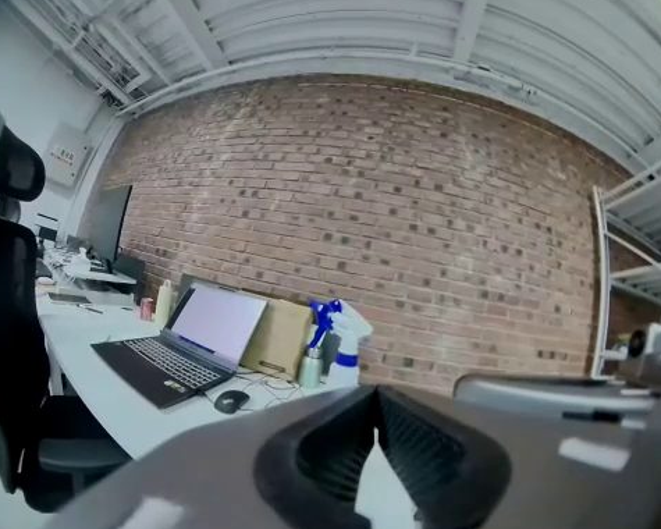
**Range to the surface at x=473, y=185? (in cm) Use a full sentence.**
In camera coordinates, the surface at x=473, y=185 has a depth of 84.2 centimeters.

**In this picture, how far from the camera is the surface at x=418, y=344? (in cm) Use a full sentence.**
The surface at x=418, y=344 lies at roughly 75.3 centimeters from the camera.

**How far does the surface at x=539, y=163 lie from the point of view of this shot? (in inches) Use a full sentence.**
From where the picture was taken, the surface at x=539, y=163 is about 31.4 inches away.

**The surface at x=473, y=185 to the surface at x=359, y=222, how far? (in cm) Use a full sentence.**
The direct distance between the surface at x=473, y=185 and the surface at x=359, y=222 works out to 59.2 centimeters.

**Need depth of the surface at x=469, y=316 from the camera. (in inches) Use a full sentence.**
The camera sees the surface at x=469, y=316 at a depth of 29.0 inches.

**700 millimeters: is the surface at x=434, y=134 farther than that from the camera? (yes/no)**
yes

